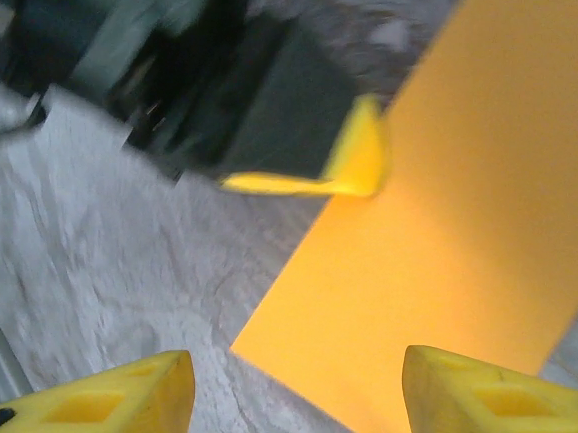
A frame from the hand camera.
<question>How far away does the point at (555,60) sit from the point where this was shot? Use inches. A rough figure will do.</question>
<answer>~6 in.</answer>
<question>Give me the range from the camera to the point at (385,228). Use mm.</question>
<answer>~163 mm.</answer>
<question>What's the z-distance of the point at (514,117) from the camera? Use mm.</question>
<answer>~157 mm.</answer>
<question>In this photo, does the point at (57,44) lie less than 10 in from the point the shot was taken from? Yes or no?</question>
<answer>Yes.</answer>
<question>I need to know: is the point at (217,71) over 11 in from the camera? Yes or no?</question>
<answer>No.</answer>
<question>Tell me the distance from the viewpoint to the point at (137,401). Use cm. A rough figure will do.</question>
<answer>~7 cm.</answer>
